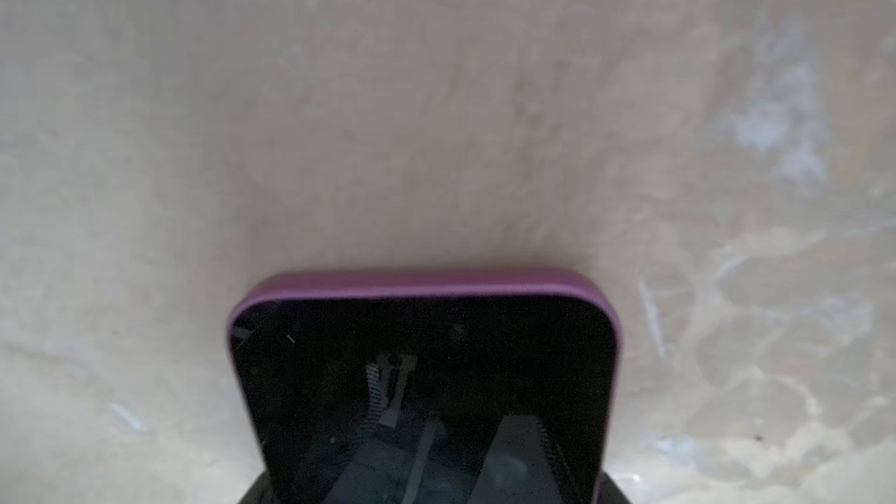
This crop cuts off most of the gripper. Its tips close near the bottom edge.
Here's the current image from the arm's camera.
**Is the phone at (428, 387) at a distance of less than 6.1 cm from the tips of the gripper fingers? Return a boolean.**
True

